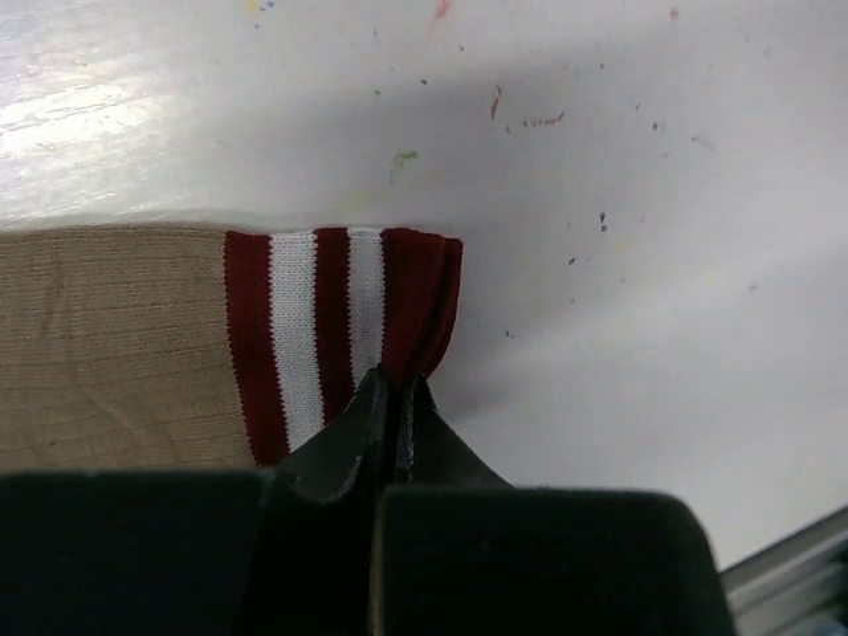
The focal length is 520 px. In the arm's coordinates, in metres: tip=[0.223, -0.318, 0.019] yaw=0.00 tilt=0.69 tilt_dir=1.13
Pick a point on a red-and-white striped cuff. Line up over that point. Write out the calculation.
Red-and-white striped cuff: at (327, 304)
Spot straight below the gripper: (391, 371)
Gap right in the picture: about -0.019 m
Gap up in the picture: about 0.024 m
Picture right, in the arm's axes = (cos(yaw), sin(yaw)) = (cos(0.00), sin(0.00)) = (1.000, 0.000)
Picture up, in the arm's axes = (-sin(yaw), cos(yaw)) = (0.000, 1.000)
Move = gap right * picture right + gap up * picture up = -0.019 * (1.000, 0.000) + 0.024 * (0.000, 1.000) = (-0.019, 0.024) m
Target = tip + move = (0.223, -0.318) + (-0.019, 0.024) = (0.204, -0.294) m
Distance to move = sqrt((-0.019)^2 + 0.024^2) = 0.031 m
Lined up before the move (within 0.02 m)? 0.031 >= 0.02, so no
